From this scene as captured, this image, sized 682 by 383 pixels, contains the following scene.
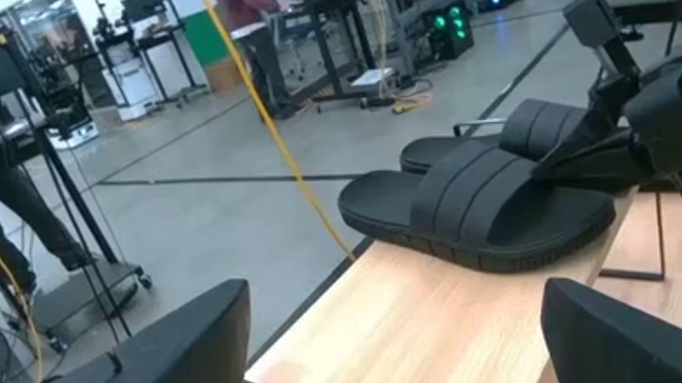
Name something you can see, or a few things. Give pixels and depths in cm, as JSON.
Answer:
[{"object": "shelf", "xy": [488, 326], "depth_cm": 37.3}]

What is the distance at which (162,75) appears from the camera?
19.891 feet

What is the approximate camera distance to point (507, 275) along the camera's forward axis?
0.414m

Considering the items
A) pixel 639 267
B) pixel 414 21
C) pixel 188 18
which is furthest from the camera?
pixel 188 18

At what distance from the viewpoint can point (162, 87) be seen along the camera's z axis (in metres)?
6.056

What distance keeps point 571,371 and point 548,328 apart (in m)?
0.011

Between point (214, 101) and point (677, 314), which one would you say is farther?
point (214, 101)

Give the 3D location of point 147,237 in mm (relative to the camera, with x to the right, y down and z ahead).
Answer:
(-1208, 290, 3517)

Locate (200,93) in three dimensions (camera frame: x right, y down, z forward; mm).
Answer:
(-1542, -1079, 6272)

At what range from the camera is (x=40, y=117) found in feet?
7.912

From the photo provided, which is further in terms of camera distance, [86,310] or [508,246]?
[86,310]

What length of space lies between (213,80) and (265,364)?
6.165 metres

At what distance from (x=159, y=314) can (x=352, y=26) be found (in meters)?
3.381

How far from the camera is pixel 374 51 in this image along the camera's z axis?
17.476 feet

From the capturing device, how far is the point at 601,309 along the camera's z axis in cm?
8.8

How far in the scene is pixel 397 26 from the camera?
16.194 feet

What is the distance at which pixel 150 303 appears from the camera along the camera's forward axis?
8.931 ft

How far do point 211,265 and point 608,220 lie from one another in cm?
265.8
